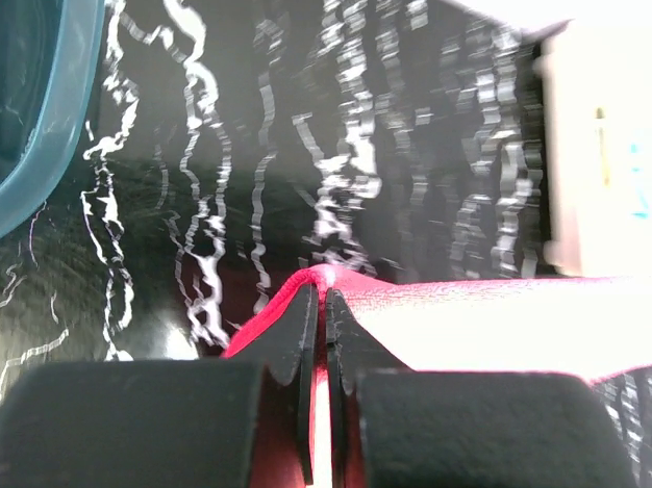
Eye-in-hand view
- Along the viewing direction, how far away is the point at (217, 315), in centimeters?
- 28 cm
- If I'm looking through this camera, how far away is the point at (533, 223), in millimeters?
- 463 mm
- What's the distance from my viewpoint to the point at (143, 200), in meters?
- 0.26 m
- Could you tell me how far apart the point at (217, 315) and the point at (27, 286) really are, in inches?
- 4 in
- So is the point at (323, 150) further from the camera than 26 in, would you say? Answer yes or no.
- no
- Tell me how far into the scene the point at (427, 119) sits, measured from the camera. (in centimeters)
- 39 cm
